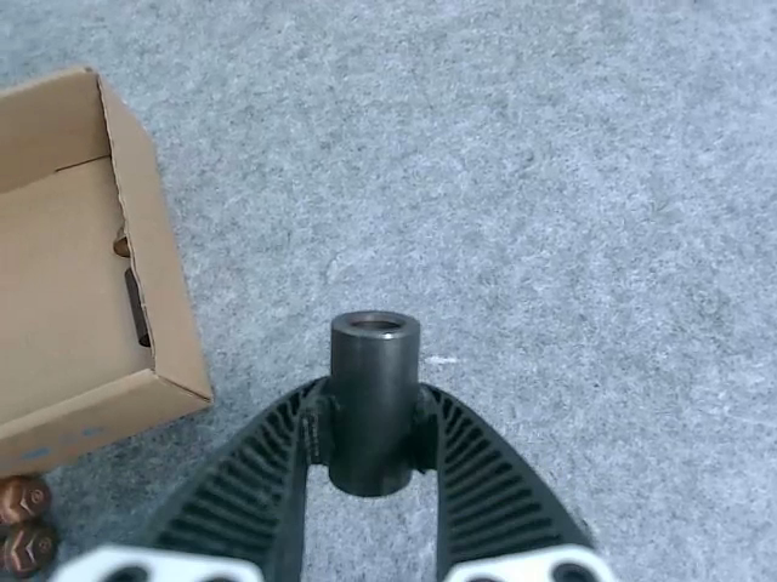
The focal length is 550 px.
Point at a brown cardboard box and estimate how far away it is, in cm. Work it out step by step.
Location: (77, 334)
Edges: (106, 84), (106, 443)
Apparent size = 443 - 84 = 359 px
Real size: about 15.4 cm
Distance = focal length * real size / apparent size = 550 * 15.4 / 359 = 23.6 cm
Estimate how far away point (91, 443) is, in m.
0.22
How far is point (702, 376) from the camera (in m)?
0.22
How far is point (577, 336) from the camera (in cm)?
23.0
